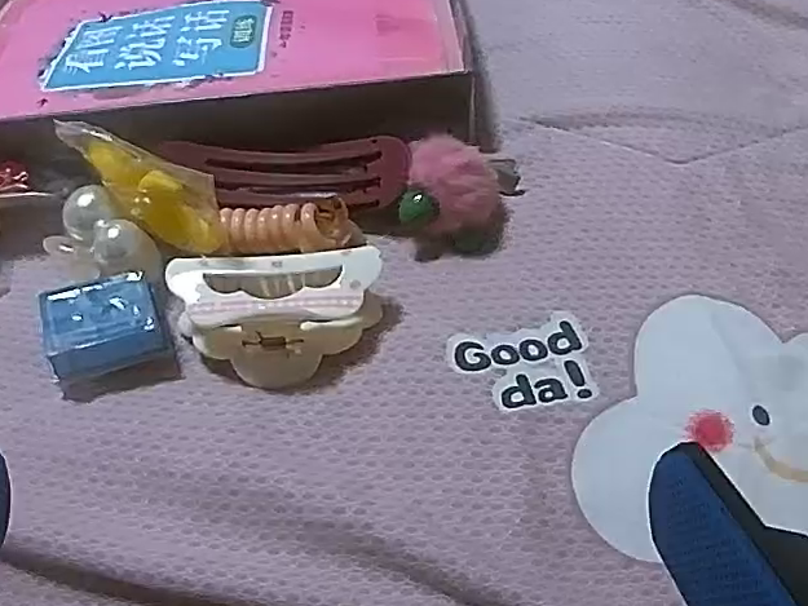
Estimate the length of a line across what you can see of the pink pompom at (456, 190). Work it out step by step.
Actual span ≈ 3.9 cm
Edges: (438, 134), (470, 232)
Span in pixels = √((470 - 438)² + (232 - 134)²) = 103 px
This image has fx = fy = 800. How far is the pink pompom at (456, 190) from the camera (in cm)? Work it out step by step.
Distance = focal length · actual span / span in pixels = 800 · 3.9 / 103 = 30.3 cm
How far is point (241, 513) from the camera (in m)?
0.234
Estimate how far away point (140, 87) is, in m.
0.403
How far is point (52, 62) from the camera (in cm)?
43.2
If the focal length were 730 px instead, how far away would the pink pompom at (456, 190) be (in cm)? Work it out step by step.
Distance = focal length · actual span / span in pixels = 730 · 3.9 / 103 = 27.6 cm
